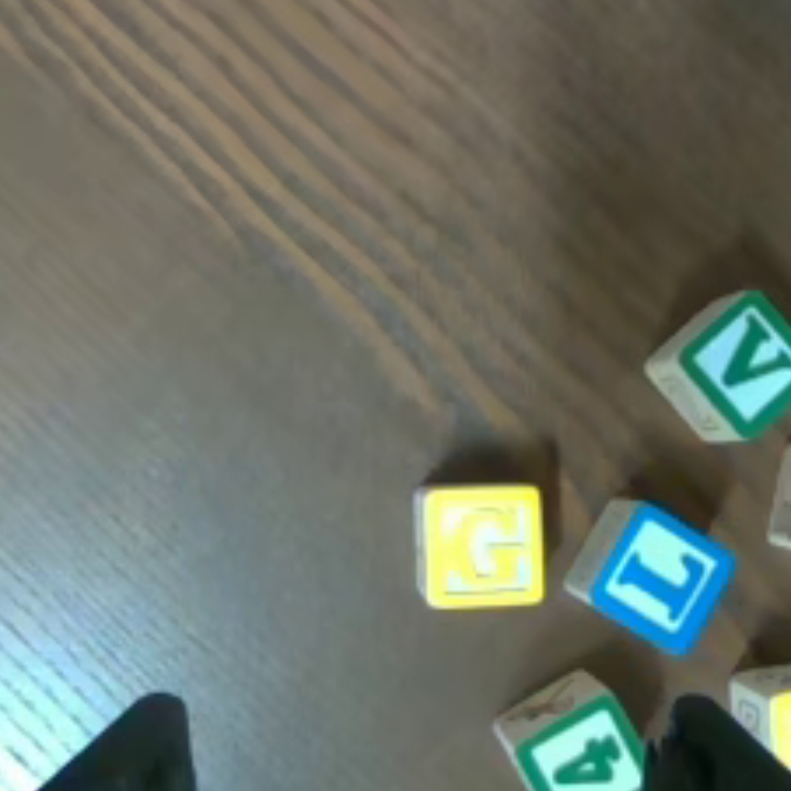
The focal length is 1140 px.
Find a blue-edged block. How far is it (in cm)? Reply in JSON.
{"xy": [652, 572], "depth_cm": 29.4}
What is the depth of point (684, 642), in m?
0.29
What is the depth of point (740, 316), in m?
0.30
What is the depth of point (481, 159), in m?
0.33
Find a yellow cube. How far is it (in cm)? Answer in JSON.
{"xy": [481, 533], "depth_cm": 29.1}
